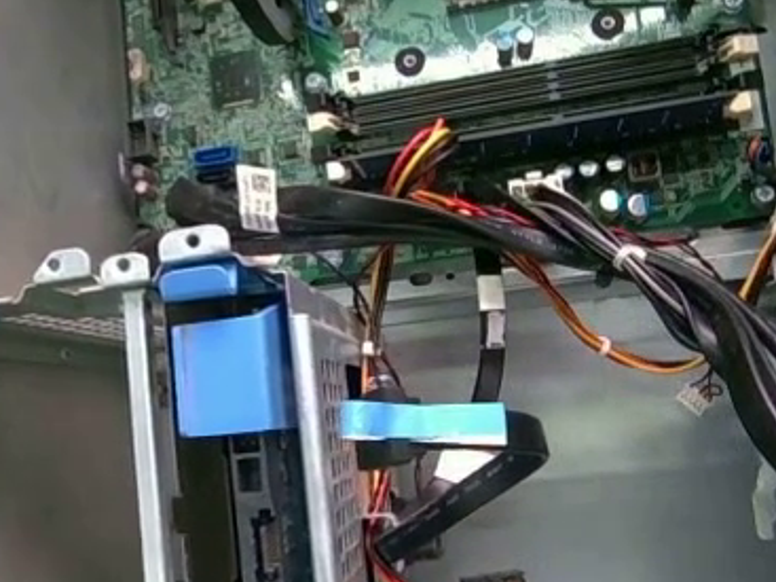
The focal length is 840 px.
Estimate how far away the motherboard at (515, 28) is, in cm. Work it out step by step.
Actual size ≈ 24.4 cm
Edges: (127, 28), (755, 28)
Size in pixels = 755 − 127 = 628 px
Depth = focal length × actual size / size in pixels = 840 × 24.4 / 628 = 32.6 cm
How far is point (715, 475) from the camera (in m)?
0.307
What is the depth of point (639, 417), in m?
0.315
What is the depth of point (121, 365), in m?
0.329
